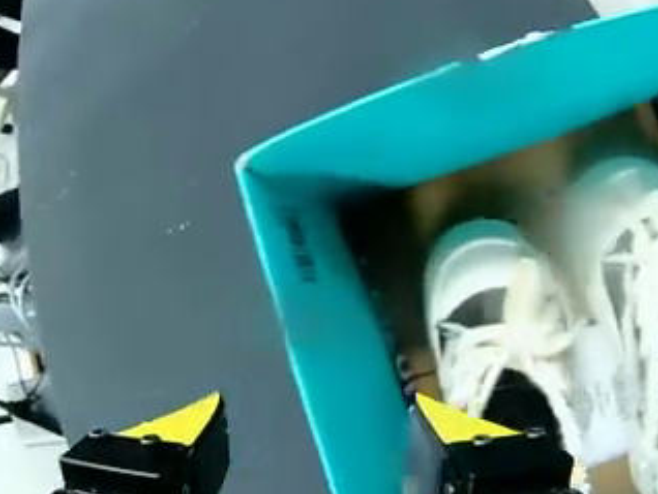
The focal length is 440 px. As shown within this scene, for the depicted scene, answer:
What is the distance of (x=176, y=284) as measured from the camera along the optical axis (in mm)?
384

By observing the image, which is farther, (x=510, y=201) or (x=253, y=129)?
(x=253, y=129)

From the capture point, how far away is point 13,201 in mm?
1066

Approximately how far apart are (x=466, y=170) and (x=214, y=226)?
217 mm

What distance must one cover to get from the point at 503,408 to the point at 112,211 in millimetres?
401

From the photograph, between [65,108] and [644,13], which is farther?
[65,108]

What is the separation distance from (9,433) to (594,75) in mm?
2324

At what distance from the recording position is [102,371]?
0.411 metres

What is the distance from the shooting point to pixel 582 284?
10.80 inches

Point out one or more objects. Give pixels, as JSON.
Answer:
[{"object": "shoes", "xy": [650, 346]}]

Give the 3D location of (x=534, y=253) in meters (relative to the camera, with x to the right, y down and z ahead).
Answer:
(0.123, 0.004, 0.242)

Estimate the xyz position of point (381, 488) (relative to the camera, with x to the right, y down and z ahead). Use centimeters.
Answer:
(2.8, 12.5, 20.0)

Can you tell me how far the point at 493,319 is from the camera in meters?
0.236

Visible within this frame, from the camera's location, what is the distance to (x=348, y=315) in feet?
0.795

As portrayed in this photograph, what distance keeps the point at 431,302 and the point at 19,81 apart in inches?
25.91

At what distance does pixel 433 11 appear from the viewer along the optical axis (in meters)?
0.328

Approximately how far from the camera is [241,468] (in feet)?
1.154

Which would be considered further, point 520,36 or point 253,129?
point 253,129
